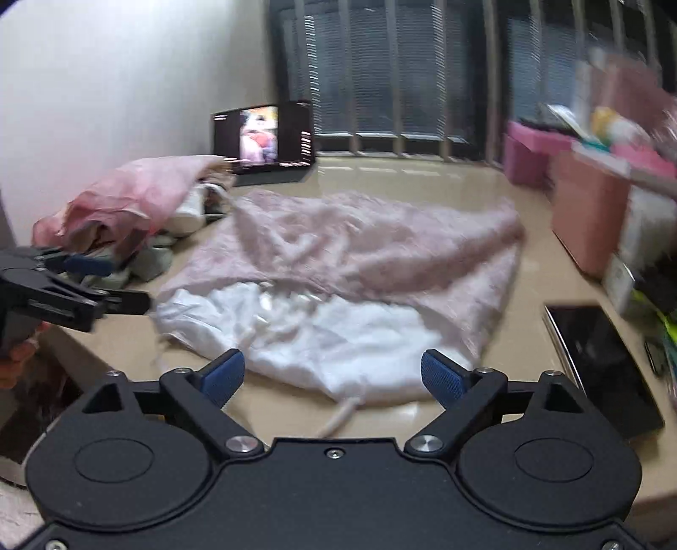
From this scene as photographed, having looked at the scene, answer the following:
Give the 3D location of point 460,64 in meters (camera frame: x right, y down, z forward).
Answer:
(0.354, -0.585, 0.686)

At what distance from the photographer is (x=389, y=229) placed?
0.420 m

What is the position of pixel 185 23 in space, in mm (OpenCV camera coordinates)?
(-411, -701, 597)

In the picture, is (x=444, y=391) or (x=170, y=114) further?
(x=170, y=114)

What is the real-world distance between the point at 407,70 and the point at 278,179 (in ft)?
1.608

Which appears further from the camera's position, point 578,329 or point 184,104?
point 184,104

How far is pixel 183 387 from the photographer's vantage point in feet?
0.245

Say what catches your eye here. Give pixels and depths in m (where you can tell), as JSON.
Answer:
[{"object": "loose white strap", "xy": [339, 416], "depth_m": 0.182}, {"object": "dark phone", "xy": [604, 363]}]

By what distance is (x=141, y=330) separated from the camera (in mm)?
263

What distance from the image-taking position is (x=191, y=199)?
0.449 metres

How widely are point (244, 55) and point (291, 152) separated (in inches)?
18.54

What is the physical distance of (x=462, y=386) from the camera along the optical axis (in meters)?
0.091

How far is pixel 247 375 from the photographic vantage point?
21.8cm

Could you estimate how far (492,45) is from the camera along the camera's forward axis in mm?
588

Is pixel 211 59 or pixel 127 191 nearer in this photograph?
pixel 127 191

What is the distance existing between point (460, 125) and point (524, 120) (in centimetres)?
23.7

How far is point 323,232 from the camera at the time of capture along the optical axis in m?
0.436

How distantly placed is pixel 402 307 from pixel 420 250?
9.2 centimetres
